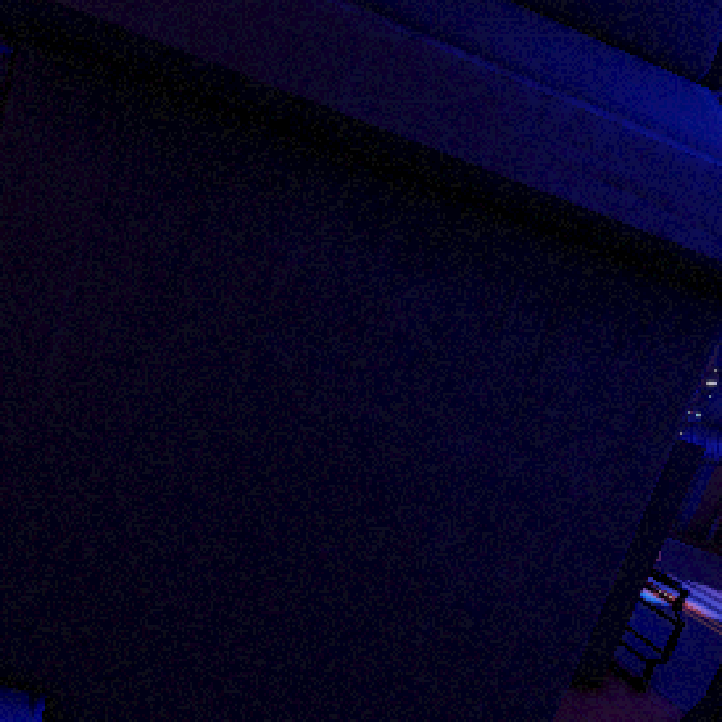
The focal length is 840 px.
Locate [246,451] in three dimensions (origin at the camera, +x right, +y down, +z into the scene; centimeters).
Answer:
(-62, 50, 442)

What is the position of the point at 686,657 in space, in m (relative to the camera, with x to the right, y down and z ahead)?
(4.83, 4.50, 12.54)

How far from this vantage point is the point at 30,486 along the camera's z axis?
13.6 feet

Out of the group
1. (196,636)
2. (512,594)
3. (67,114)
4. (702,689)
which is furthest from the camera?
(702,689)

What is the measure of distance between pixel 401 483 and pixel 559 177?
1.68m

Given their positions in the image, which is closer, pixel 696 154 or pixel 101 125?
pixel 101 125

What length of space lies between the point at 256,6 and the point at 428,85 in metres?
0.83

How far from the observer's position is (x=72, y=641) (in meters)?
4.26

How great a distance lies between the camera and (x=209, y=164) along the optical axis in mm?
4271

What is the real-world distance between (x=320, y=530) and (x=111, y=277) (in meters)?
1.70

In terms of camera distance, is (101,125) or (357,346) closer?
(101,125)

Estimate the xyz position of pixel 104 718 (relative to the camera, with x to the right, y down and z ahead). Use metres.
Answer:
(-1.45, 2.00, 4.33)

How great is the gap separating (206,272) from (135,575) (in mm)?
1623

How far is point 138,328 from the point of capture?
13.9 feet

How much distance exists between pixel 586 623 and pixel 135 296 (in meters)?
3.19

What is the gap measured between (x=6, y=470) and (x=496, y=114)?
291 centimetres

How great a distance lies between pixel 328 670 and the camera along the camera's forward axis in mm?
4627

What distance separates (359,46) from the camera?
4.13 metres

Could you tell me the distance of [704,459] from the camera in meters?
33.4

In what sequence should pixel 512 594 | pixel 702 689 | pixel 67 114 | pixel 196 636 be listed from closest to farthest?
pixel 67 114 < pixel 196 636 < pixel 512 594 < pixel 702 689

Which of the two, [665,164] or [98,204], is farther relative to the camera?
[665,164]

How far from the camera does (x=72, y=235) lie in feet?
13.6

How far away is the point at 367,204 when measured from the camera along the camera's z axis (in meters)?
4.47
